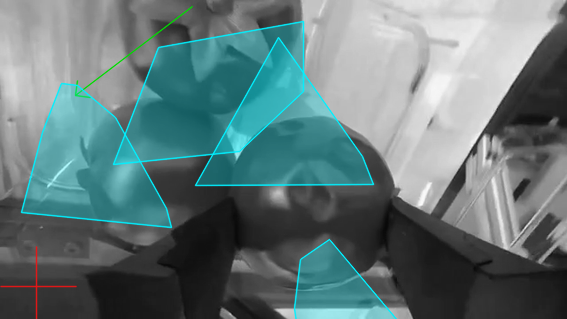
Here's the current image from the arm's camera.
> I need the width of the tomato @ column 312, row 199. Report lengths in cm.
About 5.3 centimeters.
